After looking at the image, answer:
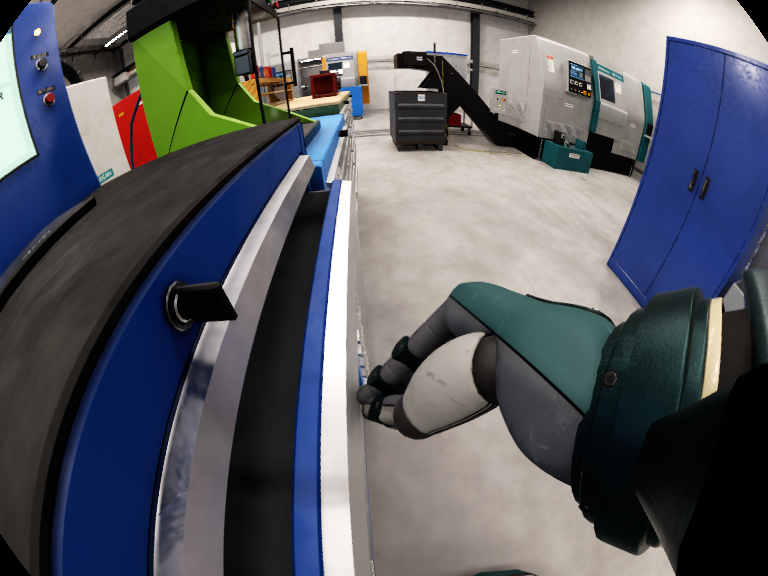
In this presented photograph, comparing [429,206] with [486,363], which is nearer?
[486,363]

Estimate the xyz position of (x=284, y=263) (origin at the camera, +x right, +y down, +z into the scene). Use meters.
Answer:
(-0.133, -0.033, 0.350)

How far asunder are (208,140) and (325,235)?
0.285 metres

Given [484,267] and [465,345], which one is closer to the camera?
[465,345]

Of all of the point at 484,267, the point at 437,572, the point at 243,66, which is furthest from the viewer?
the point at 484,267

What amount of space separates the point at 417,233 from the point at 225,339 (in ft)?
7.187

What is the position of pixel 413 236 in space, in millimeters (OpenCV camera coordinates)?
(240, -419, 2200)

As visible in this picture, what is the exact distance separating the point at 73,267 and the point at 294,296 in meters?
0.232

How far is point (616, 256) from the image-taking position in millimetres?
1735

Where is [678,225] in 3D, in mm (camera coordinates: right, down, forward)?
(1985, -421, 1043)

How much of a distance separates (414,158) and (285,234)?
4.143 meters

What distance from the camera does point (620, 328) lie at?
49mm

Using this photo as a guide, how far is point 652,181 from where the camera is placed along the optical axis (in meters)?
1.198

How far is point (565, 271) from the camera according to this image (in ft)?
5.974

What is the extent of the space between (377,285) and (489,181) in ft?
7.727

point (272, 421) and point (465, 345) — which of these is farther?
point (272, 421)

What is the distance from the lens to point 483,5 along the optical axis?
21.029 feet

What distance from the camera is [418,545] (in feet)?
2.330

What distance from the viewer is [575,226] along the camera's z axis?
2339 millimetres

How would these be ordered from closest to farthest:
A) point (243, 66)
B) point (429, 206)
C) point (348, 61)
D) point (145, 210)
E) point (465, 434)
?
point (145, 210) → point (243, 66) → point (465, 434) → point (429, 206) → point (348, 61)

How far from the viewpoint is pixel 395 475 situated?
941mm

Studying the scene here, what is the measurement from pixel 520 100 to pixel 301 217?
5616mm

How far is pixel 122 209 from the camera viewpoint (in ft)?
0.463
